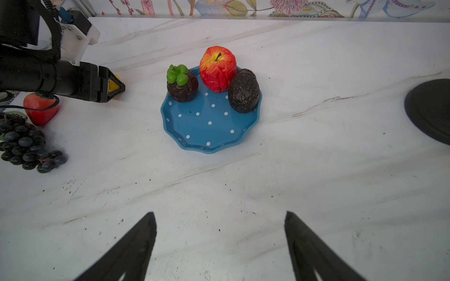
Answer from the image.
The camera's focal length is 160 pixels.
Give your best guess for how wide the dark avocado near (x=244, y=87) is.
A: 0.052 metres
B: 0.033 metres

A

What width must the gripper clear to close on the green-topped fruit near (x=181, y=79)?
A: 0.023 metres
B: 0.058 metres
C: 0.015 metres
D: 0.037 metres

B

Which is the more distant of the blue polka-dot fruit bowl near (x=205, y=126) and the dark avocado near (x=244, y=87)?
A: the blue polka-dot fruit bowl
B: the dark avocado

A

